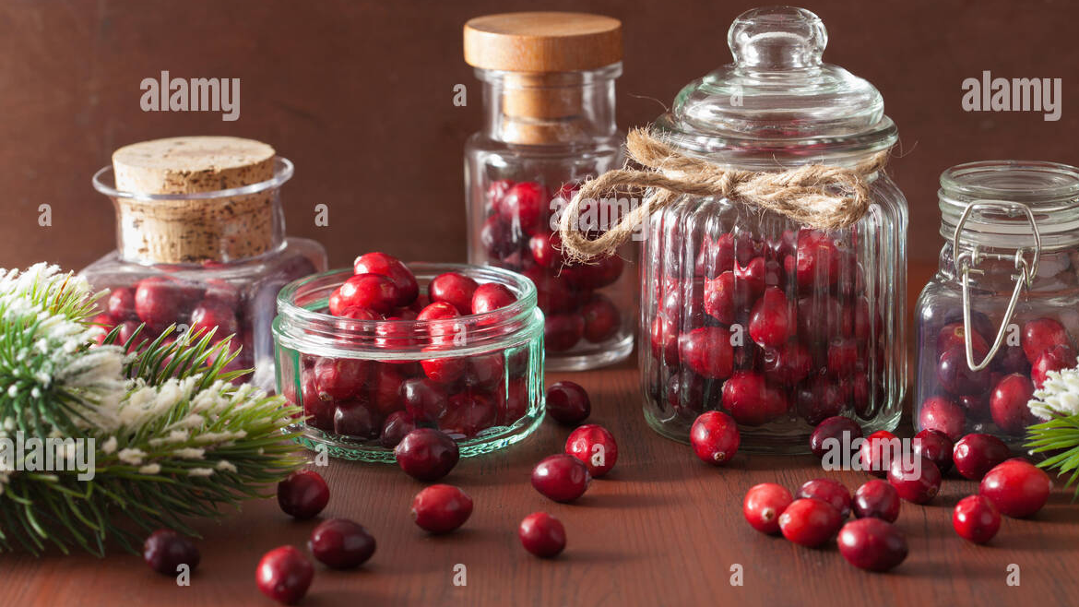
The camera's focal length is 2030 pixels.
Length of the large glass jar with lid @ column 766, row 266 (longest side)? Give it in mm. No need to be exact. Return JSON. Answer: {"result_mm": 142}
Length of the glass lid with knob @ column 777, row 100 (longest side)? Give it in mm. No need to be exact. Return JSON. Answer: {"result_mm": 72}
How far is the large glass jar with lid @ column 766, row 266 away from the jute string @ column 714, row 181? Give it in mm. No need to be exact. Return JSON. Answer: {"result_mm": 32}
